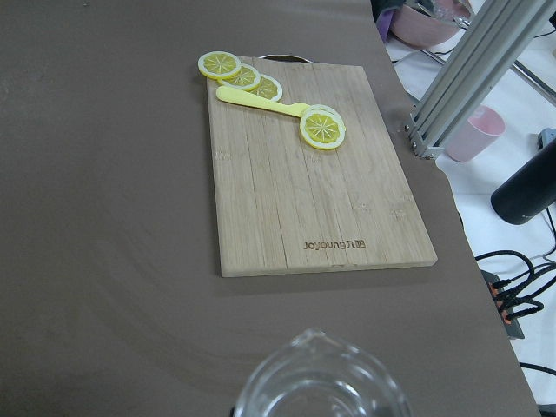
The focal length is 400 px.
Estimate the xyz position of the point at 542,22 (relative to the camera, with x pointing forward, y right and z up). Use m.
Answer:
(0.386, 0.255, 0.179)

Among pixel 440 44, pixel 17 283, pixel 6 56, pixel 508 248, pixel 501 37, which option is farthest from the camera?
pixel 440 44

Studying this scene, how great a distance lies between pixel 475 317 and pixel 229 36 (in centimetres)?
51.2

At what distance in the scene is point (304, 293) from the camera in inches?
16.08

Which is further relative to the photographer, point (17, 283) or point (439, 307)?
point (439, 307)

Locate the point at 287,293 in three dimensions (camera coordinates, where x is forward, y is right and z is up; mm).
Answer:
(404, 8, -87)

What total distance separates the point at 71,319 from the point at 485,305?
0.421 m

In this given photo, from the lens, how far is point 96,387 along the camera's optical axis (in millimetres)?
324

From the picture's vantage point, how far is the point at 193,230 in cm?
42.1

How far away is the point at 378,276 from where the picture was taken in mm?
437

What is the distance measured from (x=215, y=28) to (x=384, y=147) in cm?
32.3

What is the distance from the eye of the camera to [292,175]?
1.539ft

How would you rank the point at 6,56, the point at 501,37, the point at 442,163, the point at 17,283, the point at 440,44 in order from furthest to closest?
1. the point at 440,44
2. the point at 442,163
3. the point at 6,56
4. the point at 501,37
5. the point at 17,283

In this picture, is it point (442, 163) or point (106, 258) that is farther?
point (442, 163)

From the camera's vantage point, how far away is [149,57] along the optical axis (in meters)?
0.553

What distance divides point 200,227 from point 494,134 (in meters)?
0.526

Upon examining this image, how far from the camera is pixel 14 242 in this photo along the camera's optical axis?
1.228 feet

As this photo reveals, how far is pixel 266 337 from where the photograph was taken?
0.376 metres

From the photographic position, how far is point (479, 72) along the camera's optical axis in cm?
43.6

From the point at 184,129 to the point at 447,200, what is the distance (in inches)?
13.54

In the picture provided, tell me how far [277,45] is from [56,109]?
334 millimetres

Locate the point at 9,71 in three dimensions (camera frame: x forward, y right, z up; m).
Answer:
(0.486, -0.327, 0.165)

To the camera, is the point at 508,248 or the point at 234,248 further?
the point at 508,248
